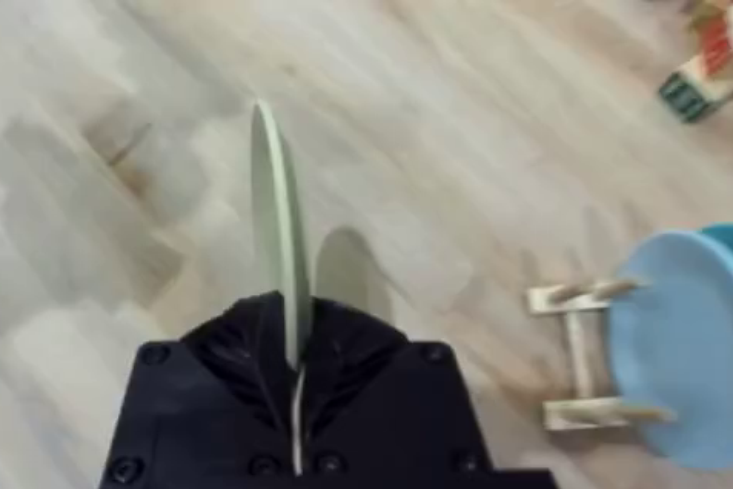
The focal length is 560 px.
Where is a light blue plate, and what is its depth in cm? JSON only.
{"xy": [695, 346], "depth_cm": 26.9}
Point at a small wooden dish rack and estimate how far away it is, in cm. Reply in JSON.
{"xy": [580, 357], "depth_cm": 33.4}
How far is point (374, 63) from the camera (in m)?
0.40
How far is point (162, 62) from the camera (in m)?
0.43
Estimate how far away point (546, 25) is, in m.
0.39
